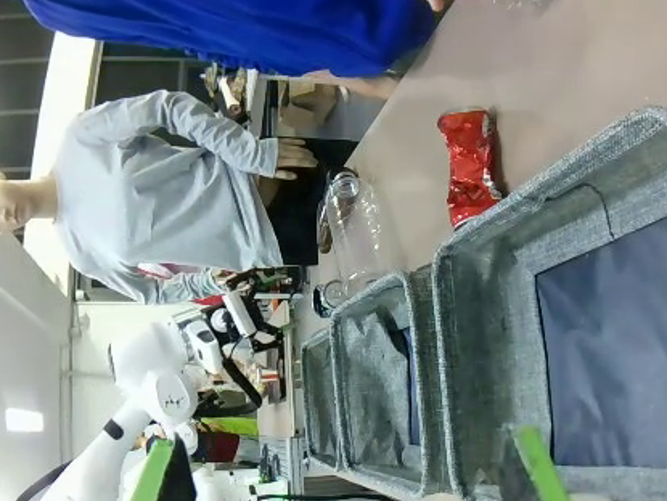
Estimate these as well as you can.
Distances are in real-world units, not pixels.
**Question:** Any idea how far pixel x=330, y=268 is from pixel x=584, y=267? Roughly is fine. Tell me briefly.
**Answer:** approx 0.80 metres

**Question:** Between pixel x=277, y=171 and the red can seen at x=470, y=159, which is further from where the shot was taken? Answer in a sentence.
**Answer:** The farther one is pixel x=277, y=171.

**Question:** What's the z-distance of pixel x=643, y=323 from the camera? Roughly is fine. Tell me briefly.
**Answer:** Approximately 0.35 metres.

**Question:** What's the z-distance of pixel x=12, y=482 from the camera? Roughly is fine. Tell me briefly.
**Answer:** Estimated at 3.26 metres.

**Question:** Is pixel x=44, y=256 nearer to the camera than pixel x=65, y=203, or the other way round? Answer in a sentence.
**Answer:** Pixel x=65, y=203 is closer.

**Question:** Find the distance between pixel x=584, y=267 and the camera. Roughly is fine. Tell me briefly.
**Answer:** About 0.41 metres.

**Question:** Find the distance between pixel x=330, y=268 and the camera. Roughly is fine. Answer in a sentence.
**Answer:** Its depth is about 1.18 metres.

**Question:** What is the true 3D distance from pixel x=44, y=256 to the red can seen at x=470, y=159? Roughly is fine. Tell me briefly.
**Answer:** Straight line: 4.89 metres.

